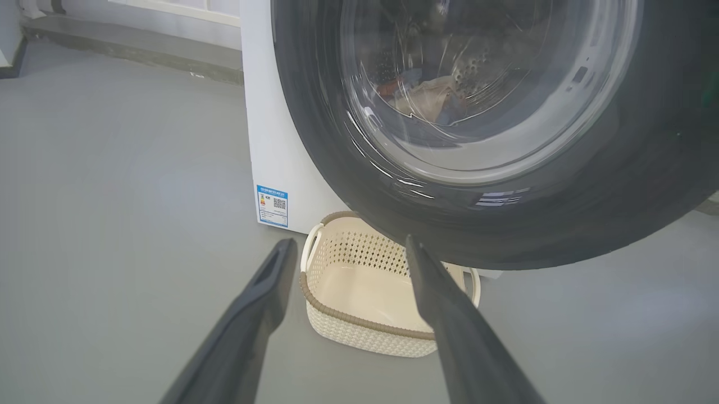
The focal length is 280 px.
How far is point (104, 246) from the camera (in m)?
0.519
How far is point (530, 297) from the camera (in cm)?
61.3
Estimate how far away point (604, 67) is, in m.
0.334
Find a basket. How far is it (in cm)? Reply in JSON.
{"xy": [355, 284], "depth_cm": 56.8}
